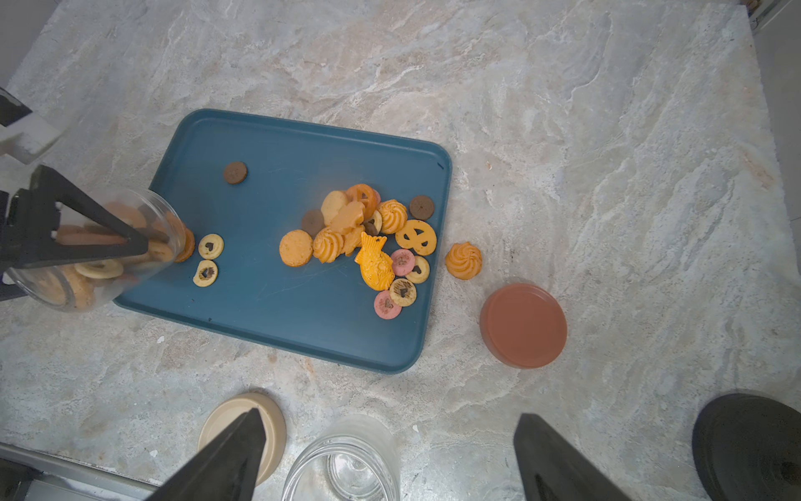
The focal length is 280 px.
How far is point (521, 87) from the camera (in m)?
0.39
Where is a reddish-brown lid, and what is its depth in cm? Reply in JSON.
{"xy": [524, 324], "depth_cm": 29.0}
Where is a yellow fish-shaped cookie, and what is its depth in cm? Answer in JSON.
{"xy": [374, 259], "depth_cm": 30.3}
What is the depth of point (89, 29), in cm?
47.7
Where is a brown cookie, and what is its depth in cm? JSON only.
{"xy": [421, 207], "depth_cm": 34.3}
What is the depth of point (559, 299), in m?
0.31
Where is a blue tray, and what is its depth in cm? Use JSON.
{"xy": [304, 310], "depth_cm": 32.3}
